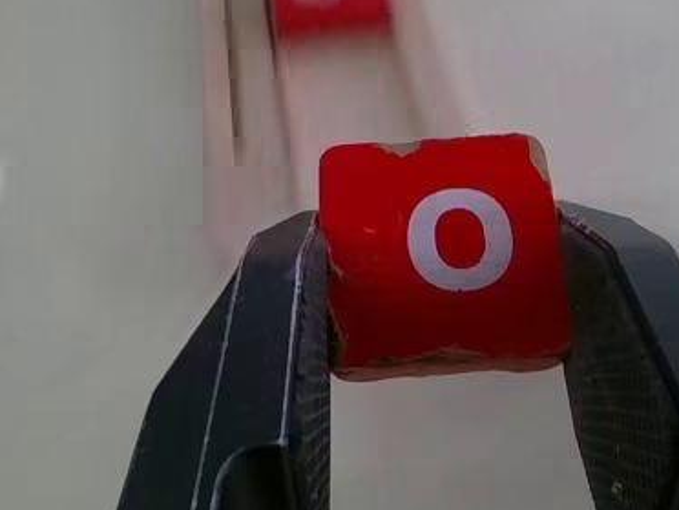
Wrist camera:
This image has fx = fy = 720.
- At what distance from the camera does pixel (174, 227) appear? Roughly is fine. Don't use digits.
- One hundred sixty millimetres.
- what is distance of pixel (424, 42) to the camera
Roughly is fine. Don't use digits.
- One hundred eighty-two millimetres.
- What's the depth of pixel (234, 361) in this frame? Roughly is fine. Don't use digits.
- Sixty-seven millimetres.
